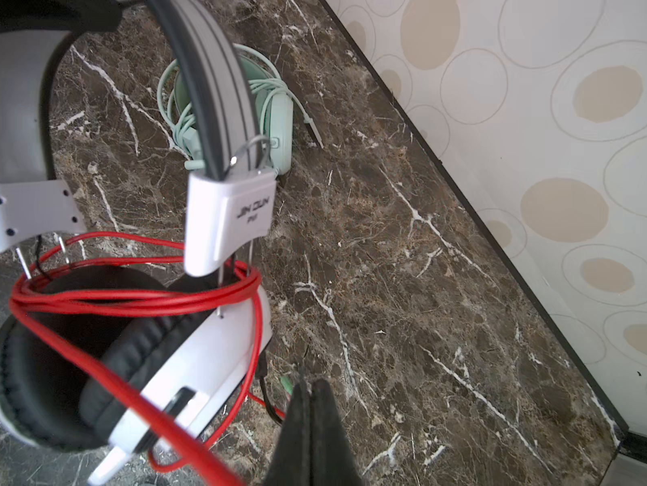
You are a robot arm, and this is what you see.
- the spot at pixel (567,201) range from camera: 41.8 centimeters
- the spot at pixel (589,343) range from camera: 50.4 centimeters
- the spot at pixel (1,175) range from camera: 13.9 centimeters
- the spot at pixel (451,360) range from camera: 43.3 centimeters
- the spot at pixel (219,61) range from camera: 9.6 centimeters
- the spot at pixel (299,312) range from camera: 38.3 centimeters
